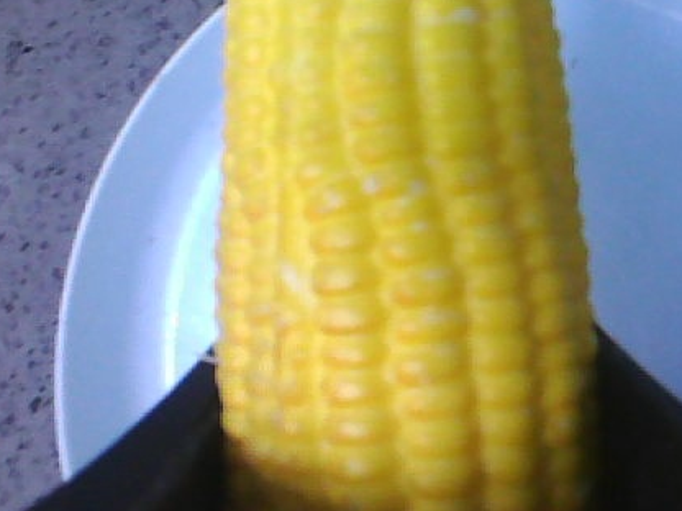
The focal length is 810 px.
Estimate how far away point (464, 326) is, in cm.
8.0
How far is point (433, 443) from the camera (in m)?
0.077
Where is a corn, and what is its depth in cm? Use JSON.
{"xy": [407, 349], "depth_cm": 7.8}
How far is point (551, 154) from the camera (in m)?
0.090
